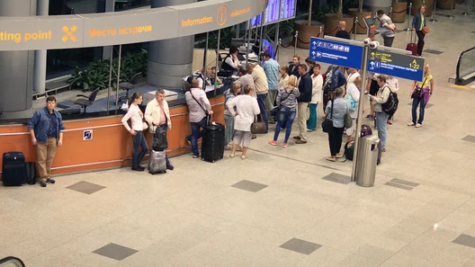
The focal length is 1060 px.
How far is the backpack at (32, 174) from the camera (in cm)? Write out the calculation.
Edges: (31, 161), (31, 184)
Actual span ≈ 37.9 cm
Apparent span = 184 - 161 = 23 px
Distance from the camera = focal length * actual span / apparent span = 1060 * 37.9 / 23 = 1746.7 cm
